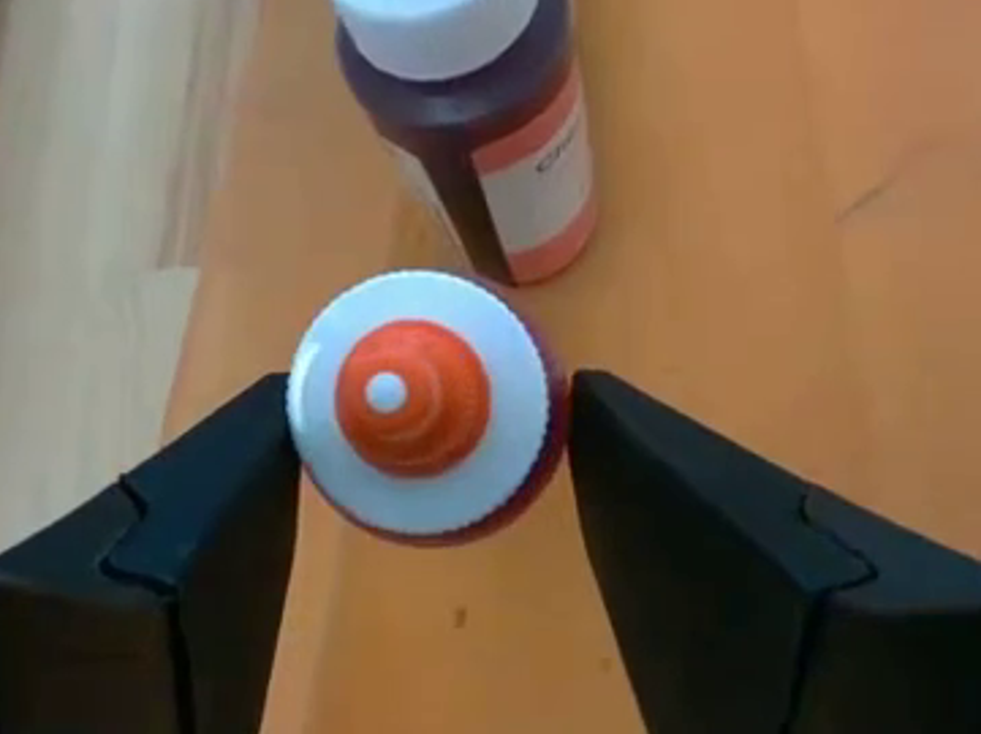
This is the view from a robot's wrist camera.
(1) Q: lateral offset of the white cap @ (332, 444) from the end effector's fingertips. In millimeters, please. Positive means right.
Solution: -13
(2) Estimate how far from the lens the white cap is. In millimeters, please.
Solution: 93
